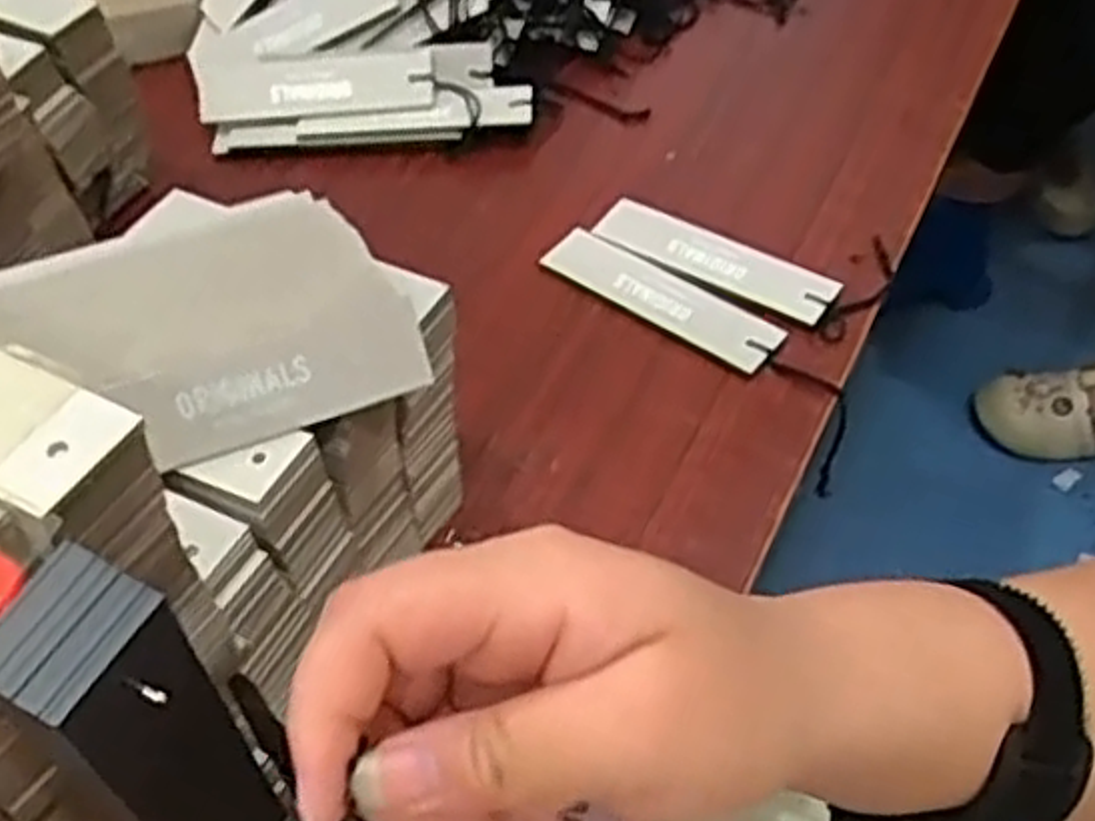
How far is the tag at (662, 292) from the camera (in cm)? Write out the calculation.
Opposite edges: (553, 246), (772, 357)
Real size ≈ 12.0 cm
Apparent size = √((772 − 553)² + (357 − 246)²) = 246 px
Focal length ≈ 1190 px
Distance from the camera = focal length × real size ÷ apparent size = 1190 × 12.0 ÷ 246 = 58.0 cm
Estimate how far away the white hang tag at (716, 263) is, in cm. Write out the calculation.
Opposite edges: (601, 217), (828, 308)
Real size ≈ 12.0 cm
Apparent size = √((828 − 601)² + (308 − 217)²) = 245 px
Distance from the camera = focal length × real size ÷ apparent size = 1190 × 12.0 ÷ 245 = 58.3 cm
